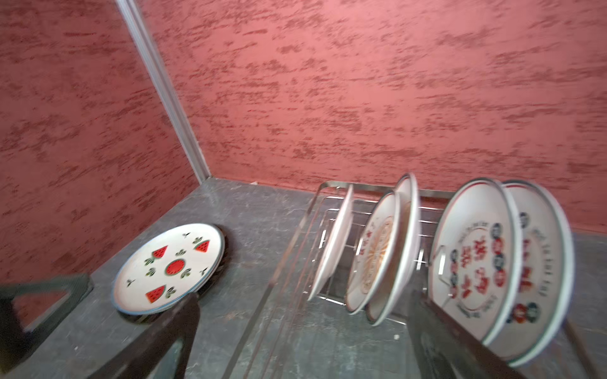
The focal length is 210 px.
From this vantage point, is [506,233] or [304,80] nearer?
[506,233]

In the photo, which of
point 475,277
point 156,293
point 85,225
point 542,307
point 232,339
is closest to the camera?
point 542,307

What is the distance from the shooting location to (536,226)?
22.2cm

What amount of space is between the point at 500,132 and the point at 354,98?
0.885 feet

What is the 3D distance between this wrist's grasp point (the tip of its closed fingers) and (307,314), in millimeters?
305

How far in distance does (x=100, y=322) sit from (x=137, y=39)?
64.1 centimetres

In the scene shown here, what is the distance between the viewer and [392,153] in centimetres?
48.7

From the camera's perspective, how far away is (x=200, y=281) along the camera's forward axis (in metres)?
0.40

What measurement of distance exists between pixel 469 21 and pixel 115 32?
772mm

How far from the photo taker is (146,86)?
0.62m

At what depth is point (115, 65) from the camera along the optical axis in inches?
21.63

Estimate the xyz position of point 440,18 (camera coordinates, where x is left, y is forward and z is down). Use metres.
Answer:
(-0.222, 0.336, -0.245)

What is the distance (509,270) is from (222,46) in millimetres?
623

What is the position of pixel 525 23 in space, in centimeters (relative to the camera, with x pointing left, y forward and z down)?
(-32.4, 30.5, -21.6)

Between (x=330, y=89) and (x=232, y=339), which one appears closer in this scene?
(x=232, y=339)

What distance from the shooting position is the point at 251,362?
1.015 ft

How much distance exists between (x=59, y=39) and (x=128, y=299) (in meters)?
0.53

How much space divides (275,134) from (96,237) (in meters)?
0.53

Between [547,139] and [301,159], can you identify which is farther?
[301,159]

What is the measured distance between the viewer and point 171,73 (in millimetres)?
632

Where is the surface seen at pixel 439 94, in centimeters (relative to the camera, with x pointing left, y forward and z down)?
(-25.6, 39.1, -15.5)

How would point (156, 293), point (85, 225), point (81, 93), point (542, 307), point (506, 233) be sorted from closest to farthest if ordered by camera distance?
1. point (542, 307)
2. point (506, 233)
3. point (156, 293)
4. point (81, 93)
5. point (85, 225)

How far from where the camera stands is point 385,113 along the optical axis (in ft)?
1.46

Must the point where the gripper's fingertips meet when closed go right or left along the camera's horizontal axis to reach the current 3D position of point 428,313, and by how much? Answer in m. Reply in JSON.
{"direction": "right", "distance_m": 0.047}

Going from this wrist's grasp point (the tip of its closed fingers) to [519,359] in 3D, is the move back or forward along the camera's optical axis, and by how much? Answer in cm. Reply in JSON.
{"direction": "forward", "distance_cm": 8.9}

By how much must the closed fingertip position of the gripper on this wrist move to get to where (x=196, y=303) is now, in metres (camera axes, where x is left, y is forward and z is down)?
(0.046, 0.003, 0.001)

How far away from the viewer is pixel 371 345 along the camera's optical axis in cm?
30.9
